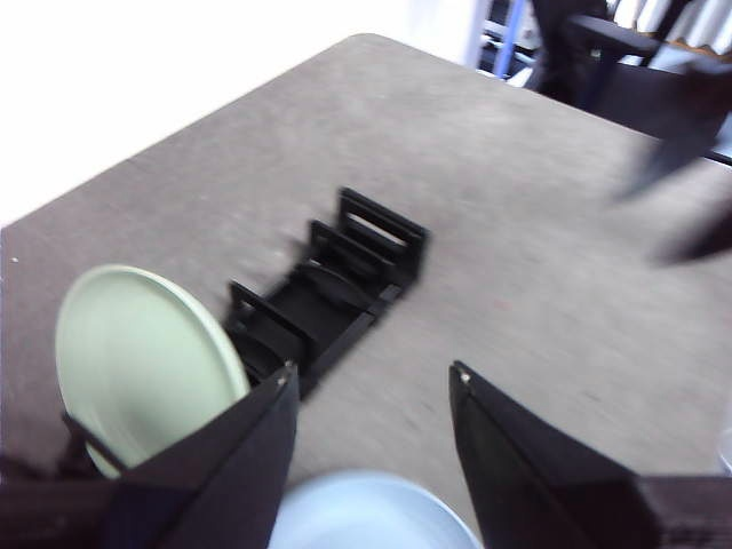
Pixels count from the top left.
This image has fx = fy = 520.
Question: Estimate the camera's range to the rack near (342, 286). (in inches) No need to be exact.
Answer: 22 in

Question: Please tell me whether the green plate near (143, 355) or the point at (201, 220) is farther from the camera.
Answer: the point at (201, 220)

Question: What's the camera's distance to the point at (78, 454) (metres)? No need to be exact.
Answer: 0.42 m

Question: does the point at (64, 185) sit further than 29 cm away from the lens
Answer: yes

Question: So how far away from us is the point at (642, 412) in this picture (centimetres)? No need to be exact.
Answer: 51 cm

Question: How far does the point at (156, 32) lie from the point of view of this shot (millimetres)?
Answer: 652 mm

